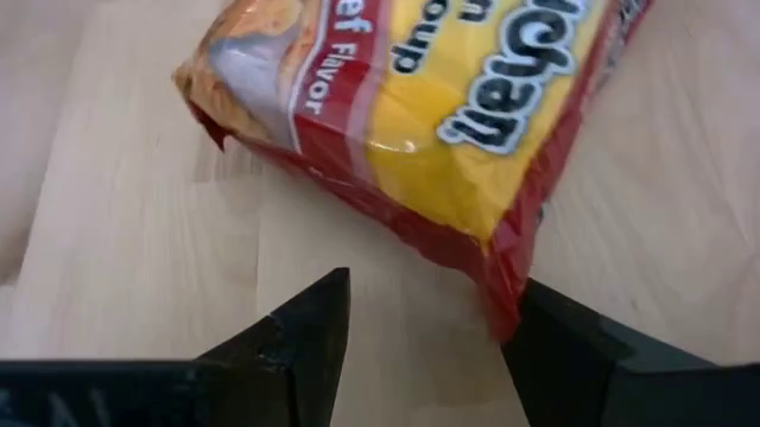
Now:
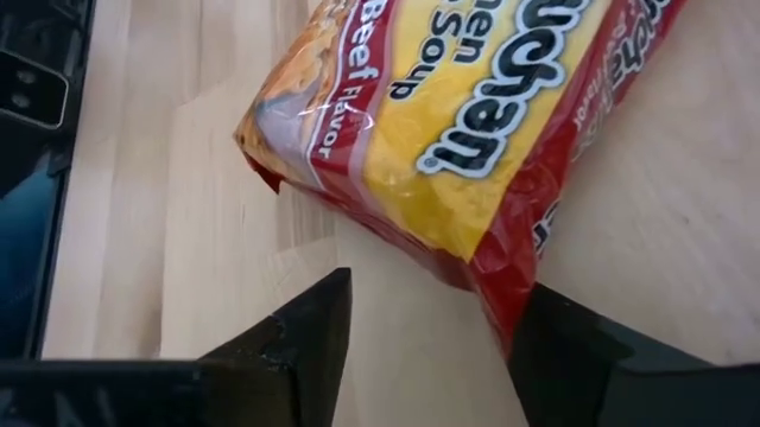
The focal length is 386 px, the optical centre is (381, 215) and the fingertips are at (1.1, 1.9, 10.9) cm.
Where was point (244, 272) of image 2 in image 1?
[148, 198]
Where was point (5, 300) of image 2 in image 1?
out of view
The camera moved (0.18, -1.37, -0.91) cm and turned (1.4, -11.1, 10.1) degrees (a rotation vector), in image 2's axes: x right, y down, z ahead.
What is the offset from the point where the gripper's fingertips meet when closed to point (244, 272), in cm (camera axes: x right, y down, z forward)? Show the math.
Match in image 1: (148, 198)
Lens distortion: small
Without the rotation = (148, 198) rotated by (-1.4, 11.1, -10.1) degrees = (241, 240)
Parallax in y = 240 − 272 = -32 px
Pixels from centre = 240 − 215 = 25 px
Depth = (focal length × move down − pixels from centre × move ahead) ÷ parallax = (386 × (-1.37) − 25 × (-0.91)) ÷ (-32) = (-528.82 − (-22.75)) ÷ (-32) = -506.07 ÷ (-32) = 15.8 cm
Right of the camera = (x − centre x) × depth ÷ focal length = (244 − 381) × 15.8 ÷ 386 = -5.6 cm
Down from the camera = (y − centre y) × depth ÷ focal length = (272 − 215) × 15.8 ÷ 386 = 2.3 cm
From the fingertips = (right, down, depth) − fingertips = (-5.6, 2.3, 15.8) − (1.1, 1.9, 10.9) = (-6.7, 0.4, 4.9) cm
Between the fingers? no
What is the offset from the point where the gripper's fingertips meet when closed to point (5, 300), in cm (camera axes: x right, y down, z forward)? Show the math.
Match in image 1: out of view, so can't triangulate
Depth by eye ≈ 21.7 cm
Right of the camera ≈ -21.4 cm
Down from the camera ≈ 4.8 cm
From the fingertips = (right, down, depth) − fingertips = (-21.4, 4.8, 21.7) − (1.1, 1.9, 10.9) = (-22.5, 2.9, 10.8) cm
Between the fingers? no
